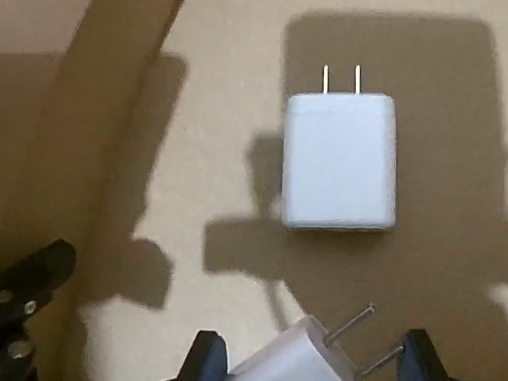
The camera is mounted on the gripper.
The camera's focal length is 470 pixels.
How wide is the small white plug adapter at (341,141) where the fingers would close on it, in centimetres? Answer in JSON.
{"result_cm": 4.1}
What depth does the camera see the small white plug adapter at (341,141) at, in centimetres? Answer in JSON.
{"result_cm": 16.9}
